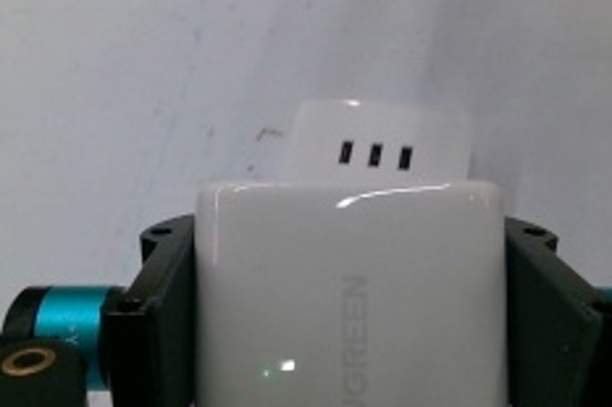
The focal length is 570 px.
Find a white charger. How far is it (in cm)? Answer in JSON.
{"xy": [350, 368], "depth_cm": 8.7}
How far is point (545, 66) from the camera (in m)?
0.30
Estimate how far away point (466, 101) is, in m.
0.30
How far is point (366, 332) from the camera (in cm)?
8.7
